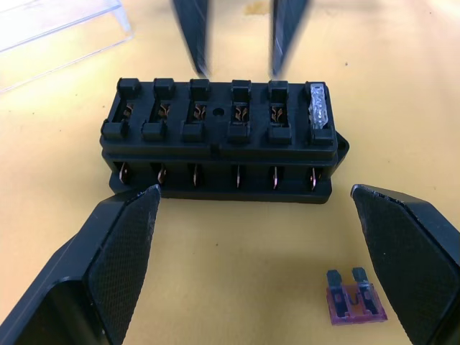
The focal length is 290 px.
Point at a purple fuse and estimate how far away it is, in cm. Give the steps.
Location: (356, 296)
Edges: (353, 268), (358, 323)
Apparent size = sqrt((358 - 353)**2 + (323 - 268)**2) = 55 px
Actual size ~ 1.8 cm
Distance = focal length * actual size / apparent size = 290 * 1.8 / 55 = 9.5 cm
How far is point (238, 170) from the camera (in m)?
0.110
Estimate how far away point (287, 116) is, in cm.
10.9
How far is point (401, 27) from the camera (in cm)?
18.0
